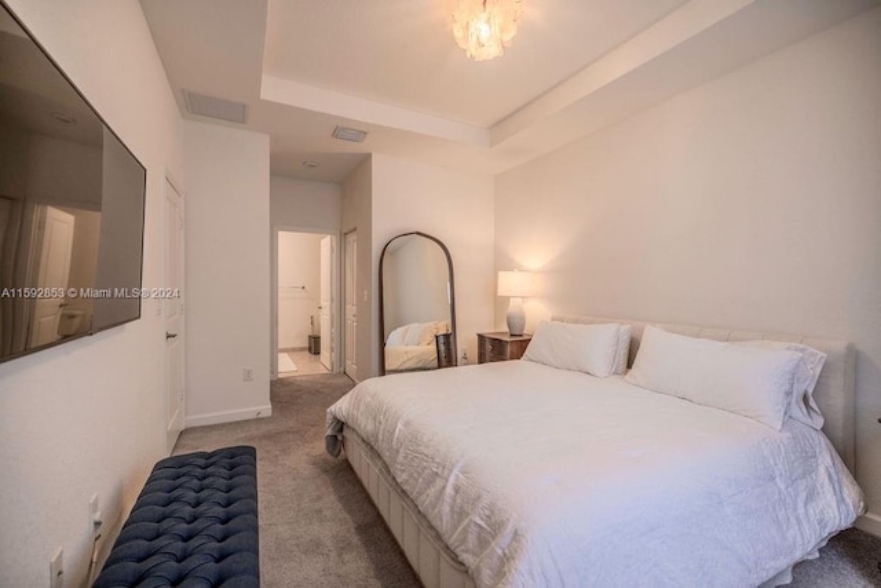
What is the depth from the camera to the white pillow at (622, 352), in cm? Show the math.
Opposite edges: (626, 324), (620, 375)
Real size across the line of sight ≈ 37.7 cm
Apparent size = sqrt((626 - 620)^2 + (375 - 324)^2) = 51 px
Focal length ≈ 390 px
Depth = focal length * real size / apparent size = 390 * 37.7 / 51 = 288.3 cm
